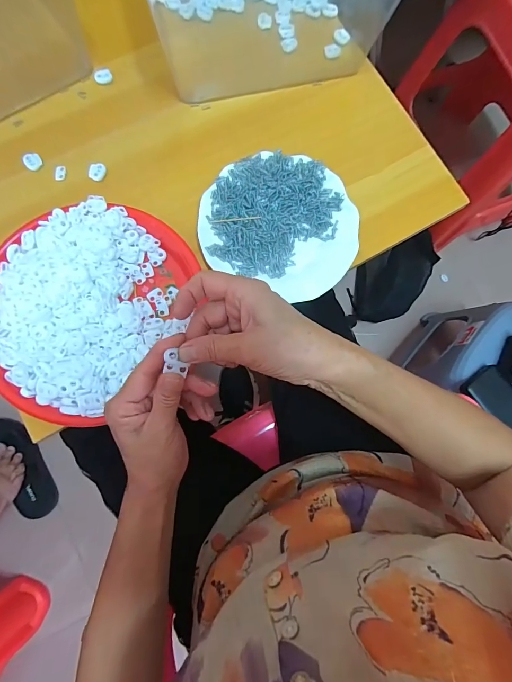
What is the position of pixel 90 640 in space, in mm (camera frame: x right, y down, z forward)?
(-139, 252, 295)

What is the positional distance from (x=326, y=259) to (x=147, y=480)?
11.91 inches

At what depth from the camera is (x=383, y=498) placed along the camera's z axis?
1.100 ft

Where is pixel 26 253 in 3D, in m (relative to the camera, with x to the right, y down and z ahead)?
(-0.242, -0.092, 0.370)

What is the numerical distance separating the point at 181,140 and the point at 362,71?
25.6 centimetres

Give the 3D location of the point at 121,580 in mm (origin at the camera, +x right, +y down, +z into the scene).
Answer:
(-112, 199, 292)

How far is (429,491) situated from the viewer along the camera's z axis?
15.59 inches

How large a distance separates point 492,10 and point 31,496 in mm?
1264

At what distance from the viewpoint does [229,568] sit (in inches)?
13.03

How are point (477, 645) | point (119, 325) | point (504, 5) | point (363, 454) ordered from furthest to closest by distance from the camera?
point (504, 5) > point (363, 454) > point (119, 325) > point (477, 645)

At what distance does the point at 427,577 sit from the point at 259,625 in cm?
12.6

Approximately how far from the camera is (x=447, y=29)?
651 millimetres

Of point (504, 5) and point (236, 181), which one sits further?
point (504, 5)

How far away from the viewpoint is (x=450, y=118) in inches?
40.00

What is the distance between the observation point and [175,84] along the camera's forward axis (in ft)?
1.452

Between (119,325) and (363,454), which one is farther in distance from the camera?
(363,454)

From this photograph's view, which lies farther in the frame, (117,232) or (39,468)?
(39,468)

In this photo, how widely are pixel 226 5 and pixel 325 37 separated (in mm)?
139

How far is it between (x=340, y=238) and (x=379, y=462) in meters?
0.275

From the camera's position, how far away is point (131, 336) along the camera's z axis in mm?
385

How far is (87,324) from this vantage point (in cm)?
36.6

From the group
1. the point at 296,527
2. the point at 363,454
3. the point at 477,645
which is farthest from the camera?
the point at 363,454

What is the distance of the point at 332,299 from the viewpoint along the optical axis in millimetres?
525
